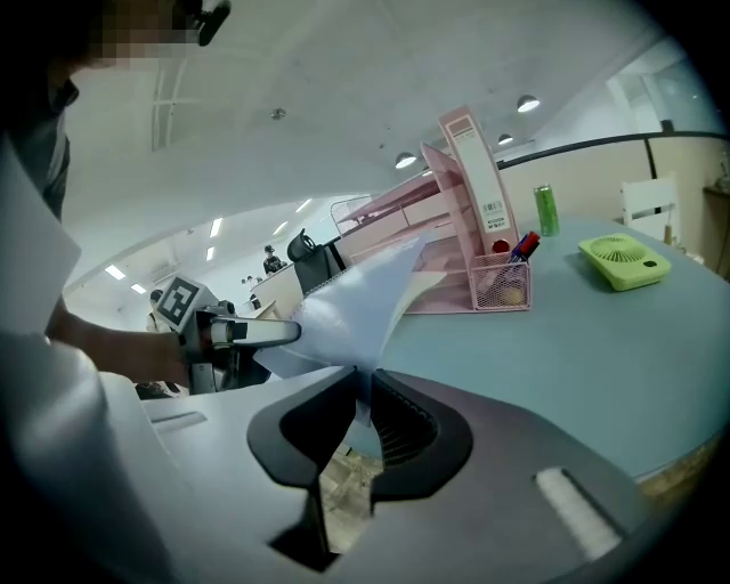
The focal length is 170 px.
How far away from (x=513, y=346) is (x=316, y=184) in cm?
388.3

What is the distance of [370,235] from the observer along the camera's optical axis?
94.0cm

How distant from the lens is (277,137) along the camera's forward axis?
6.891 ft

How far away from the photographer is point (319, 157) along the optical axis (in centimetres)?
289.7

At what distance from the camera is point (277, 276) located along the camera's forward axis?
1.636 meters

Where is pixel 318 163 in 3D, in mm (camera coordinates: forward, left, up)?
(2946, 944, 2422)

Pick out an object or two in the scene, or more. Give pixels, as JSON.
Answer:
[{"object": "thin cover", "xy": [354, 307]}]

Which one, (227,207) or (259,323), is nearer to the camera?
(259,323)

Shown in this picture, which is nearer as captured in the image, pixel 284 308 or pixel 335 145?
pixel 284 308

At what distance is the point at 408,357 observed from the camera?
247 millimetres

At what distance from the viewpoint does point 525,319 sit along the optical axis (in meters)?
0.192

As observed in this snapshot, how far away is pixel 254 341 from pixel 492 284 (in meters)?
0.331

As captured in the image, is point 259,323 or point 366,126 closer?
point 259,323

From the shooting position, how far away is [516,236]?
0.221 m

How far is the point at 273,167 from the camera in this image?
7.595ft

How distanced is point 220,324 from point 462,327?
1.111ft

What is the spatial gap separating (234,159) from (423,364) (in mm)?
3205

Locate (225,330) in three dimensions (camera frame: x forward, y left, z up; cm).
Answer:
(16.9, 16.9, -5.4)
